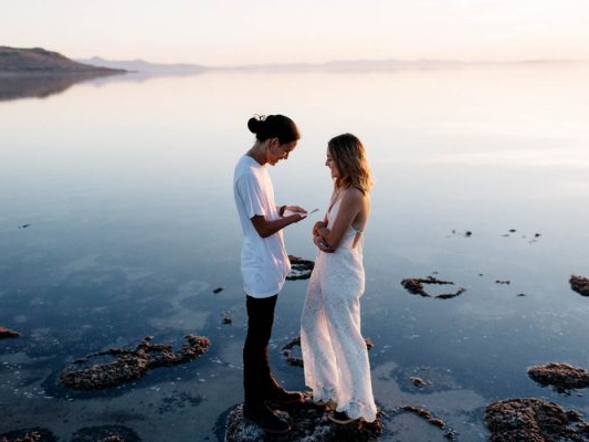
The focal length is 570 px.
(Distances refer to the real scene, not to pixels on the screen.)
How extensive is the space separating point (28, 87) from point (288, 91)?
3055 cm

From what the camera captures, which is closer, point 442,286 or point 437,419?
point 437,419

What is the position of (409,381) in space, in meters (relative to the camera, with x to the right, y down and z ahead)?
(1.25, 1.75, 6.21)

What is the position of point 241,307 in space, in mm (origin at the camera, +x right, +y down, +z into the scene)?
(-760, 1241, 8103)

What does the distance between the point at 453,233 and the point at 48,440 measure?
340 inches

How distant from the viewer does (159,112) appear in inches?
1451

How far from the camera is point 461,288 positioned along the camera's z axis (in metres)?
8.72

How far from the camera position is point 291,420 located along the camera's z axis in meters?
5.35

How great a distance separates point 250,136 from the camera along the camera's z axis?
2587 centimetres

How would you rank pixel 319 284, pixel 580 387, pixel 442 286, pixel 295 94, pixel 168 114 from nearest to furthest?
pixel 319 284
pixel 580 387
pixel 442 286
pixel 168 114
pixel 295 94

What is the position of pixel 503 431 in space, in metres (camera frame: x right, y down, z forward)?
(1.95, 1.97, 5.35)

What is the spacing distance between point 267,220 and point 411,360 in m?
3.00

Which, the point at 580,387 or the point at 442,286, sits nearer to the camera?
the point at 580,387

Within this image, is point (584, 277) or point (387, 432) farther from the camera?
point (584, 277)

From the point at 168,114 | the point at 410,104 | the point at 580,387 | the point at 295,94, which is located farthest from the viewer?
the point at 295,94

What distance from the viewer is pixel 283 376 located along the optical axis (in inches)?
248

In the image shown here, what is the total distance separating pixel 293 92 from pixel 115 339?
1919 inches

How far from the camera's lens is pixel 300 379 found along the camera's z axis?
6.25m

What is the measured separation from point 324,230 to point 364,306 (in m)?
3.54

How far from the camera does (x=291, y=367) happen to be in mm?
6501

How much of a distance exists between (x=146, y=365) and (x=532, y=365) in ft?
14.5

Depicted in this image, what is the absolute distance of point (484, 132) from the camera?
91.0ft

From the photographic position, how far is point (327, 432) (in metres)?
5.14
